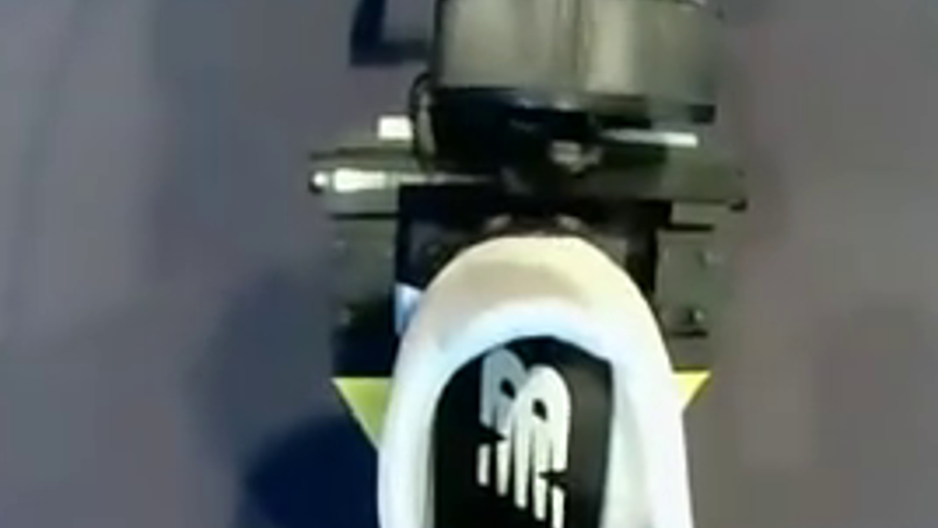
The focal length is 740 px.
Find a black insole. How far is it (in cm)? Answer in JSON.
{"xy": [519, 428], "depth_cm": 23.9}
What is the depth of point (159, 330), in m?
0.256
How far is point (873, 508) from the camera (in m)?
0.306
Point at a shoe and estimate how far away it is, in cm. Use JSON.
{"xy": [537, 515], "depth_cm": 24.3}
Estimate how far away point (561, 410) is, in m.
0.240
